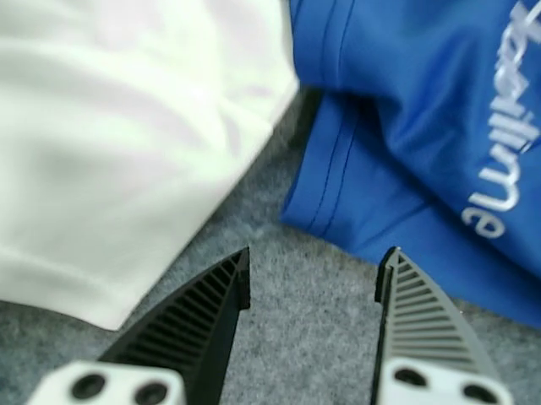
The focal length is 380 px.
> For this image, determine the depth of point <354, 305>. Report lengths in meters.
roughly 0.155 meters
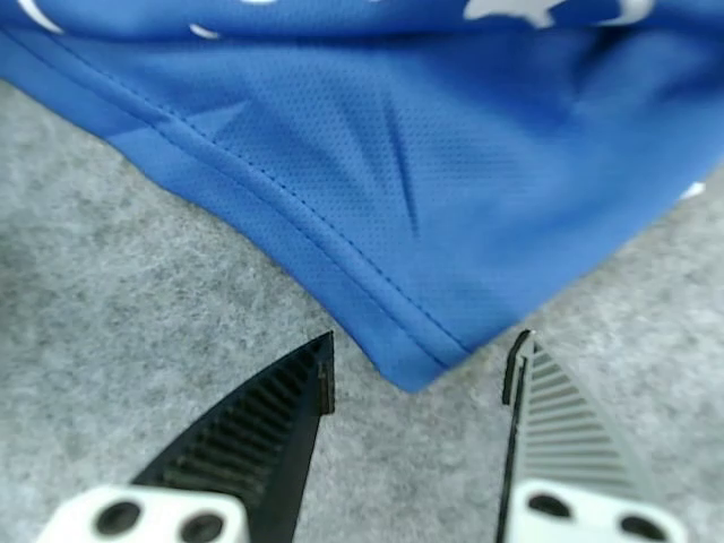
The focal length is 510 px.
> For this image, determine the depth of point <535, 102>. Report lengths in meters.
roughly 0.121 meters
